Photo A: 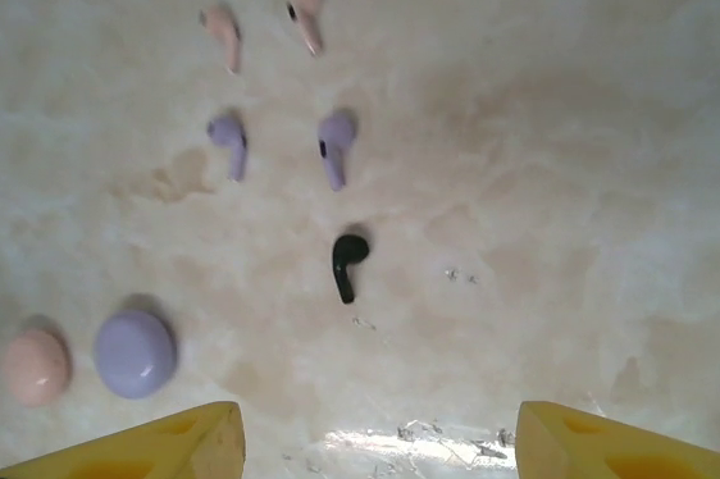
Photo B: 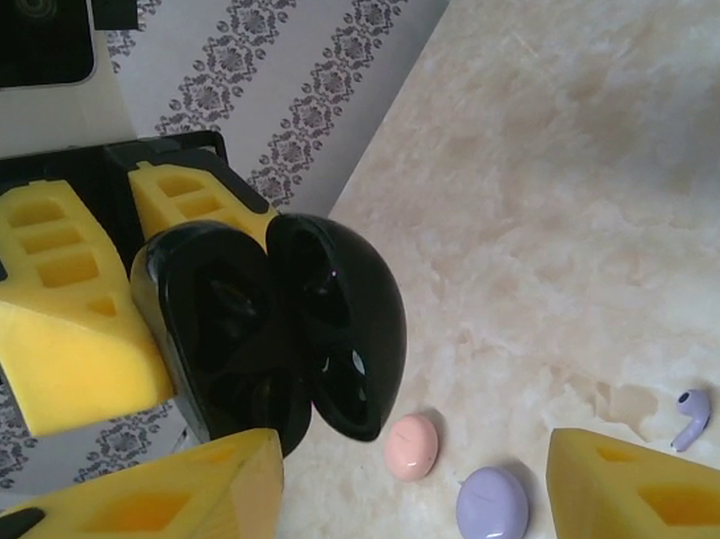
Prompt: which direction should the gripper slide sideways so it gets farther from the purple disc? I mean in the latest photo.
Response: left

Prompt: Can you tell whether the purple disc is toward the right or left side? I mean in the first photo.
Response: left

